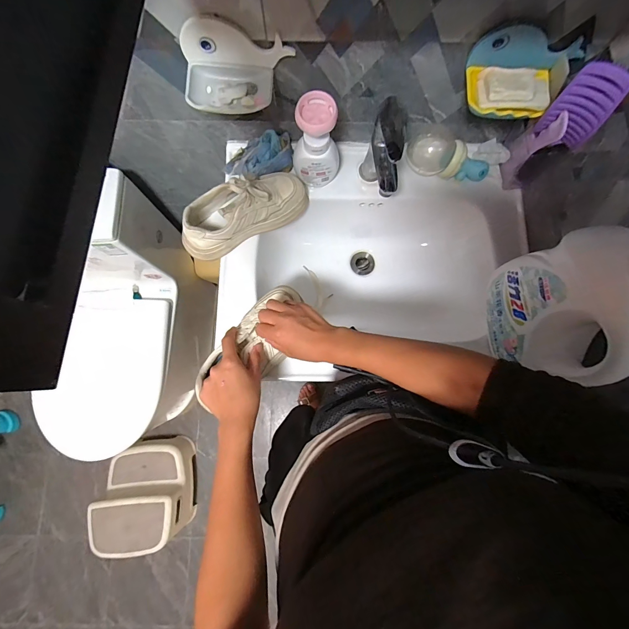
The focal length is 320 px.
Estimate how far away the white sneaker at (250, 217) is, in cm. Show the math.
Opposite edges: (182, 242), (301, 181)
Real size across the line of sight ≈ 24.0 cm
Size in the image = √((301 - 182)² + (242 - 181)²) = 134 px
Distance from the camera = focal length · real size / size in the image = 320 · 24.0 / 134 = 57.3 cm
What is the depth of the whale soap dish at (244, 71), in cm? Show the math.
Opposite edges: (181, 52), (295, 52)
Real size across the line of sight ≈ 16.7 cm
Size in the image = 295 - 181 = 114 px
Distance from the camera = focal length · real size / size in the image = 320 · 16.7 / 114 = 46.9 cm
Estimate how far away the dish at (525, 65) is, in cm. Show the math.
Opposite edges: (467, 58), (584, 58)
Real size across the line of sight ≈ 17.3 cm
Size in the image = 584 - 467 = 117 px
Distance from the camera = focal length · real size / size in the image = 320 · 17.3 / 117 = 47.3 cm
